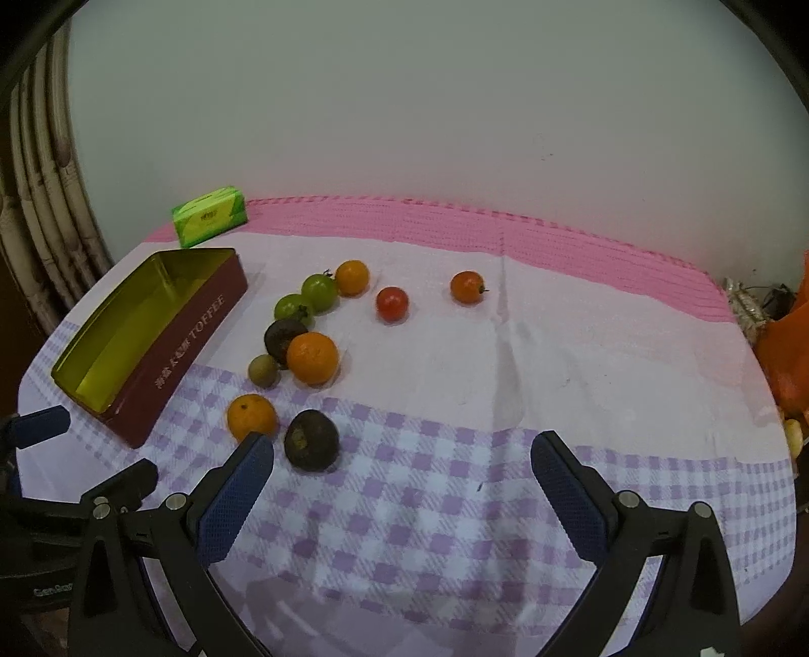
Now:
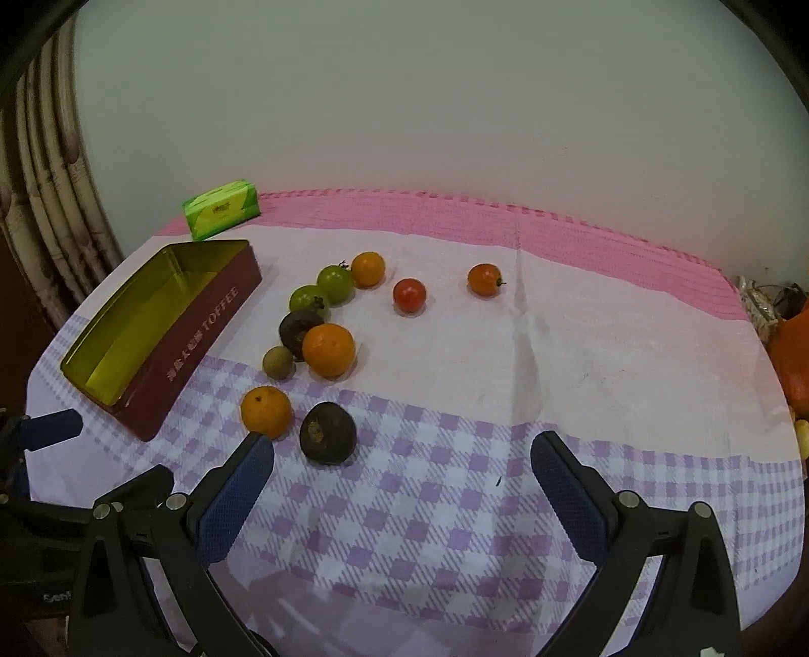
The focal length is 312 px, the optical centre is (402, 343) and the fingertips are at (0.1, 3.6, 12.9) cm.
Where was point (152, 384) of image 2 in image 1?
[141, 391]
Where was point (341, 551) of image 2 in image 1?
[326, 555]
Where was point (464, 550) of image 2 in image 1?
[446, 554]
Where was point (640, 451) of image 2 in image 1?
[623, 455]
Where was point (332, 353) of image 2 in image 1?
[316, 361]
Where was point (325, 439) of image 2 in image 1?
[309, 446]
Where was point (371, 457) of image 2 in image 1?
[354, 463]
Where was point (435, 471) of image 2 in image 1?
[416, 477]
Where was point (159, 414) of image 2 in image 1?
[148, 421]
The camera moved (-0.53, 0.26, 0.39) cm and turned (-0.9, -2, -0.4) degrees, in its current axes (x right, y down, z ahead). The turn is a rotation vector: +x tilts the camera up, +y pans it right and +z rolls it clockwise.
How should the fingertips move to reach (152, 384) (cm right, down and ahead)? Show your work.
In image 1: (141, 391)
Lens distortion: too large to triangulate
Depth ≈ 18.9 cm
Right of the camera ≈ -20.1 cm
Down from the camera ≈ 3.3 cm
From the fingertips = (right, down, depth) - fingertips = (-20.1, 3.3, 18.9) - (0.1, 3.6, 12.9) = (-20.2, -0.3, 6.0) cm
Between the fingers? no
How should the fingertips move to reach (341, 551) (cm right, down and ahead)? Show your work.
In image 1: (326, 555)
Lens distortion: too large to triangulate
Depth ≈ 14.8 cm
Right of the camera ≈ -3.5 cm
Down from the camera ≈ 12.0 cm
From the fingertips = (right, down, depth) - fingertips = (-3.5, 12.0, 14.8) - (0.1, 3.6, 12.9) = (-3.6, 8.4, 1.9) cm
Between the fingers? no
